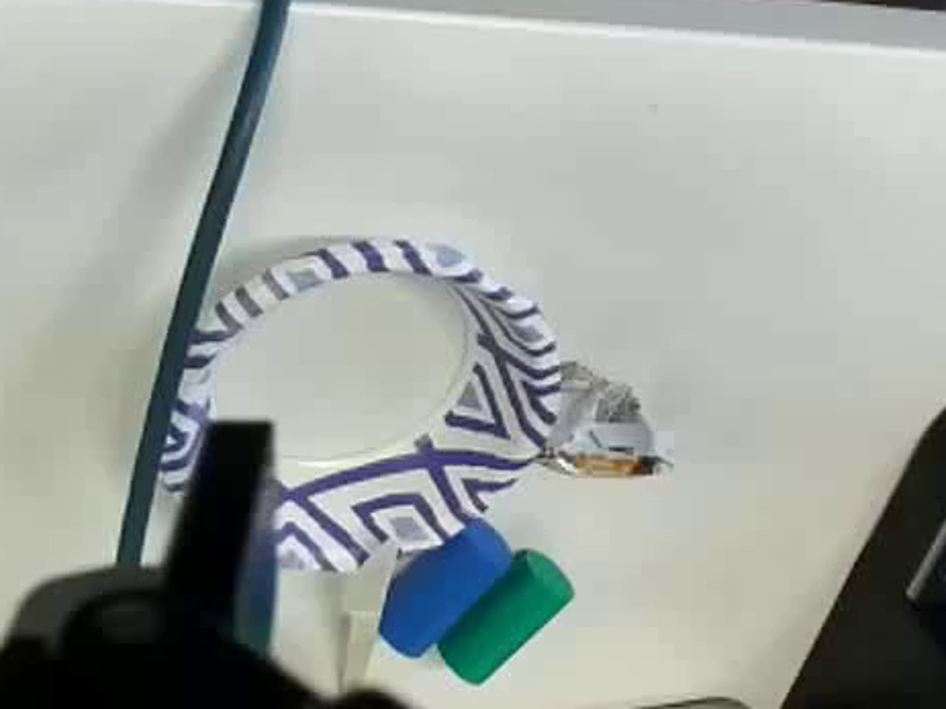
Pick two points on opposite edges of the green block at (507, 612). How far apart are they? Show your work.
Actual size ≈ 6.8 cm
Opposite edges: (450, 670), (555, 565)
Size in the image = √((555 - 450)² + (670 - 565)²) = 148 px
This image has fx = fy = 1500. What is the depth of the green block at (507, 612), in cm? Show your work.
Depth = focal length · actual size / size in the image = 1500 · 6.8 / 148 = 68.9 cm
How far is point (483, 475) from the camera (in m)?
0.583
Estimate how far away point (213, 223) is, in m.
0.477
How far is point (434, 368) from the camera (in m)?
0.583
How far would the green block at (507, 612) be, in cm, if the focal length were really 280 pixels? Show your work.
Depth = focal length · actual size / size in the image = 280 · 6.8 / 148 = 12.9 cm
